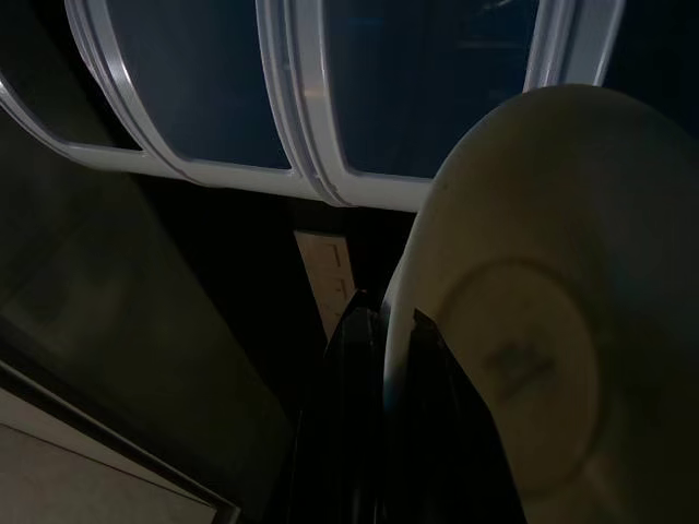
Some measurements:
Between the surface at (658, 126) and the surface at (399, 317), how far is it?
107 millimetres.

Guess how far the surface at (534, 271) is from the lens.
143 millimetres.

The surface at (399, 317) vs the surface at (540, 204): is the first one farther from the camera?
No.

How far into the scene is the surface at (496, 332), counting from the camera?
138 millimetres.

what is distance of the surface at (658, 126) to the camera
129 millimetres.

what is distance of the surface at (683, 146) to the camera
133 millimetres.

Please tell me the depth of the surface at (556, 396) as seen from the camera.
146 millimetres.

